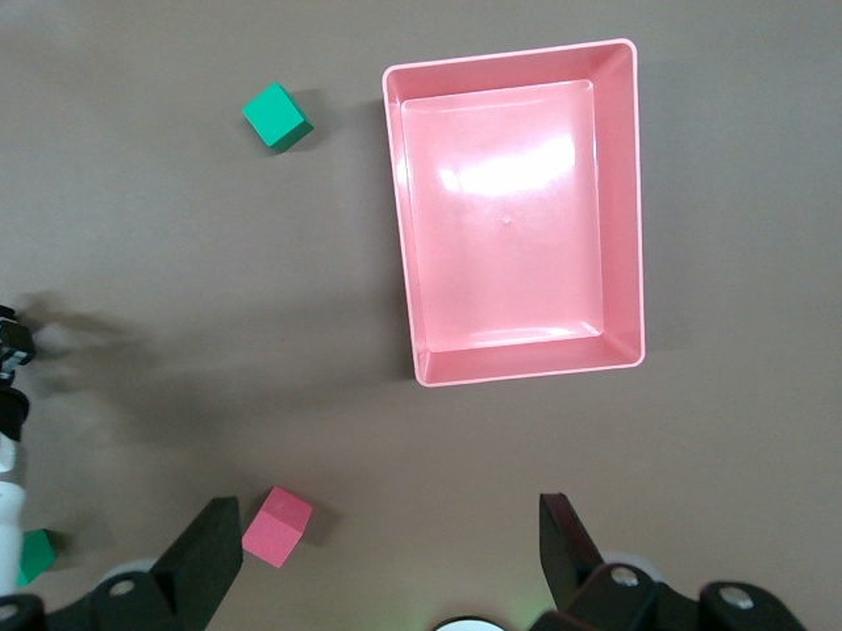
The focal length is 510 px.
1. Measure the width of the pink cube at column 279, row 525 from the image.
It's about 58 mm across.
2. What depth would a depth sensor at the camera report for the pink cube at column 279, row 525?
It's roughly 621 mm from the lens.
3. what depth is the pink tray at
Roughly 583 mm.
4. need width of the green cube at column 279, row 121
Maybe 49 mm.
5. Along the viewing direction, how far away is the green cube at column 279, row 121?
Around 535 mm.
